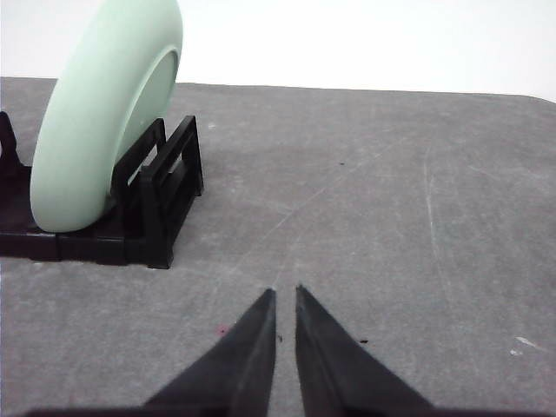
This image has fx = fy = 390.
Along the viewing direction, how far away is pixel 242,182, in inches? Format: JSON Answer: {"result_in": 16.4}
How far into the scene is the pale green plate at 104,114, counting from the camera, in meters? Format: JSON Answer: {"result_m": 0.221}
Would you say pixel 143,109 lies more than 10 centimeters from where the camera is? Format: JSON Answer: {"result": true}
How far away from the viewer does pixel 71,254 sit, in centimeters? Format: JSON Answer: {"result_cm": 30.3}
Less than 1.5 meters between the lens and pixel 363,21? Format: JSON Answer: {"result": true}
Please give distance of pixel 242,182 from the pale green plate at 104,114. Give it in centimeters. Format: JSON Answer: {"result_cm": 20.4}
